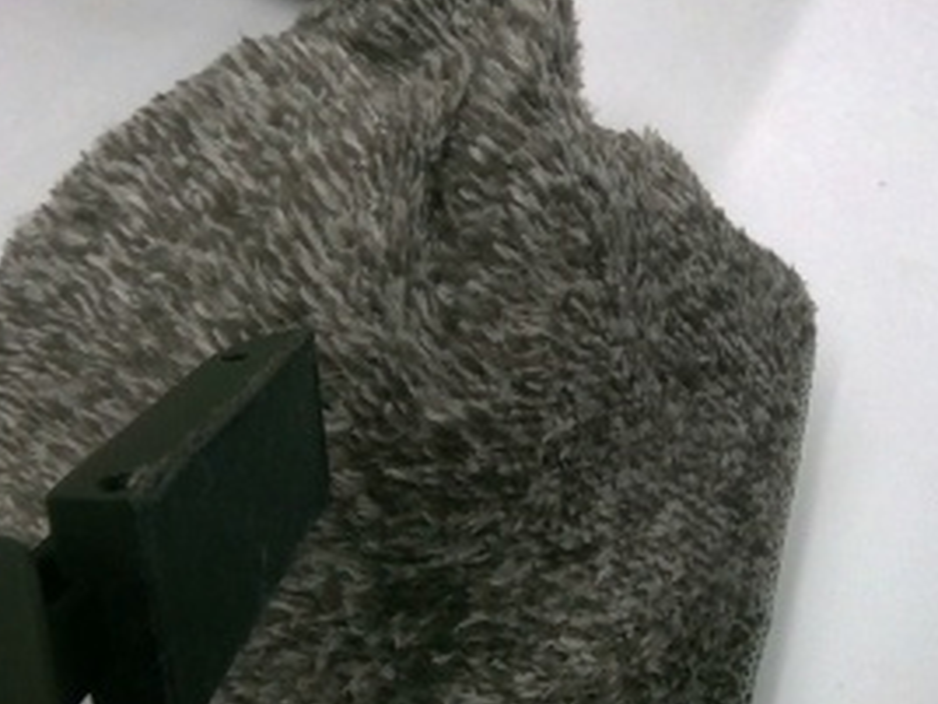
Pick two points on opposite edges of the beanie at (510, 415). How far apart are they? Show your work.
Actual size ≈ 14.0 cm
Edge pixels: (89, 153), (775, 580)
Size in pixels = √((775 − 89)² + (580 − 153)²) = 808 px
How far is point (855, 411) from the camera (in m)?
0.178
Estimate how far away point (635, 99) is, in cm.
21.5
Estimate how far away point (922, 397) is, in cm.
18.1
